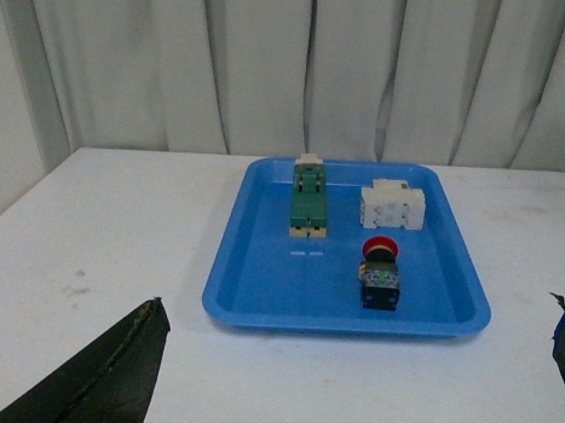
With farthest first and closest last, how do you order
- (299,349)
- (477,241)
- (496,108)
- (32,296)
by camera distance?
(496,108) > (477,241) > (32,296) > (299,349)

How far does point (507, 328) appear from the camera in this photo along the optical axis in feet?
1.481

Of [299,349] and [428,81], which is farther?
[428,81]

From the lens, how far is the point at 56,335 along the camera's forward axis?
17.57 inches

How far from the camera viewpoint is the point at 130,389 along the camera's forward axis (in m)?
0.087

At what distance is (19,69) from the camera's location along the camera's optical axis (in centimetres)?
64.5

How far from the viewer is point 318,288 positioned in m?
0.493

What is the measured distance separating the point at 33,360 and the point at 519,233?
21.37 inches

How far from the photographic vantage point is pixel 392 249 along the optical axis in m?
0.496

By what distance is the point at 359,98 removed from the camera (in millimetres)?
673

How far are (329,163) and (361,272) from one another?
0.761 ft

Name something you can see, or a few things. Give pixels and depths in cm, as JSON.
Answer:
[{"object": "blue tray", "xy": [253, 282], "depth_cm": 50.2}]

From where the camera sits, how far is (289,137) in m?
0.721

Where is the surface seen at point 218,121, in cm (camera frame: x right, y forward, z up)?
(-9.4, 71.7, 13.3)

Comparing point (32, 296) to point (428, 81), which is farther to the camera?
point (428, 81)

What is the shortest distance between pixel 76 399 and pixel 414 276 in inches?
18.37

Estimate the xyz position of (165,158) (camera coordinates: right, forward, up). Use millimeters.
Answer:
(-180, 756, 81)

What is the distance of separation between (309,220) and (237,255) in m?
0.094
